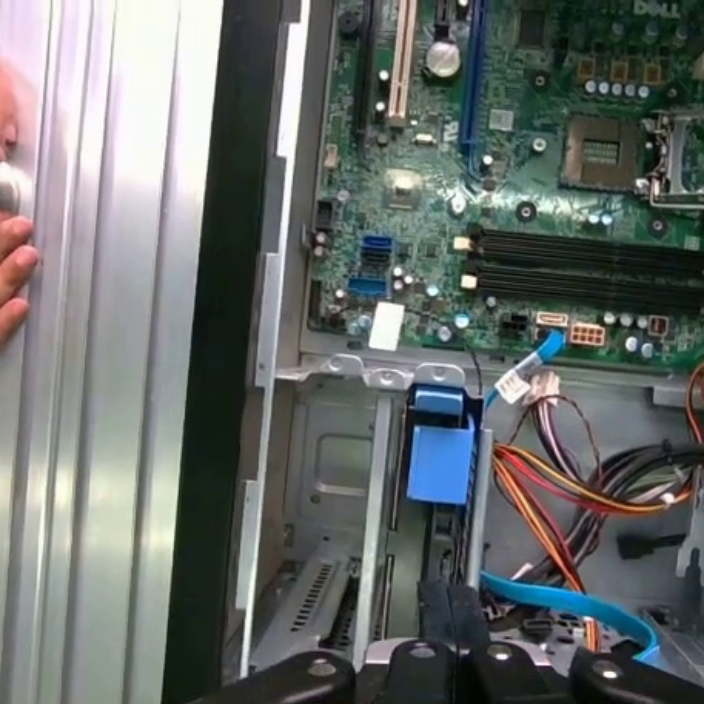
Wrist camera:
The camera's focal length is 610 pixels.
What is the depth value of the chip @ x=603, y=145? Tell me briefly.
The distance between the lens and the chip @ x=603, y=145 is 13.5 inches.

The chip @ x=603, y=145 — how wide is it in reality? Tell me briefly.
The span of the chip @ x=603, y=145 from edge to edge is 1.6 inches.

